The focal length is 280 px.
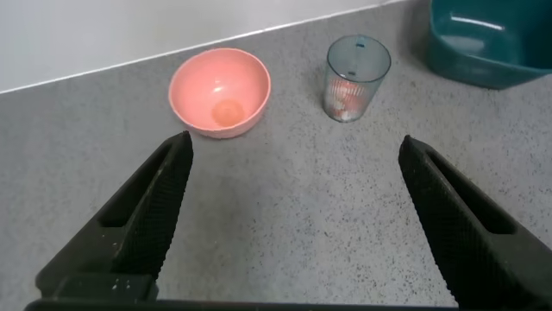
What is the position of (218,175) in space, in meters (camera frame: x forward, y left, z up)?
(0.421, 0.079, -0.032)

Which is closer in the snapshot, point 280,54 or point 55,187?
point 55,187

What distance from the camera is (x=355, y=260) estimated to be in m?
0.363

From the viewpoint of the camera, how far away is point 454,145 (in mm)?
426

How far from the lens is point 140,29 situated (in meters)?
0.481

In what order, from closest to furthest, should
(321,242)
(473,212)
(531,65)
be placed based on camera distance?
(473,212), (321,242), (531,65)

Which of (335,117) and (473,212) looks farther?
(335,117)

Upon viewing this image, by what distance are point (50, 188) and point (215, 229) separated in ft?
0.876

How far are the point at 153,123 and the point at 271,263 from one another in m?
0.295

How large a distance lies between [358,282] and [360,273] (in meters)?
0.012

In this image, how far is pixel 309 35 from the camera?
1.758 ft

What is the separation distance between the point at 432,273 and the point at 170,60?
0.542 meters

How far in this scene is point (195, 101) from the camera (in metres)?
0.441

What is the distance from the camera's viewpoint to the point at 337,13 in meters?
0.557

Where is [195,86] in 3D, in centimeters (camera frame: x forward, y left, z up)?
(44.0, 11.9, 10.7)

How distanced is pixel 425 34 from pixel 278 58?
0.287 meters

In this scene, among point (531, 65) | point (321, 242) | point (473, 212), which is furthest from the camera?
point (531, 65)

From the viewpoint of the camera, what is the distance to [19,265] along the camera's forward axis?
37.6 centimetres

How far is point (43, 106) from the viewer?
0.490 m

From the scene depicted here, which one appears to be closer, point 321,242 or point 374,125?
point 321,242

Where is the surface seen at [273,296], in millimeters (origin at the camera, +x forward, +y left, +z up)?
(348, -4, -178)

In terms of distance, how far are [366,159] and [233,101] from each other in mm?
236

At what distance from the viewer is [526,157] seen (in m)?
0.413
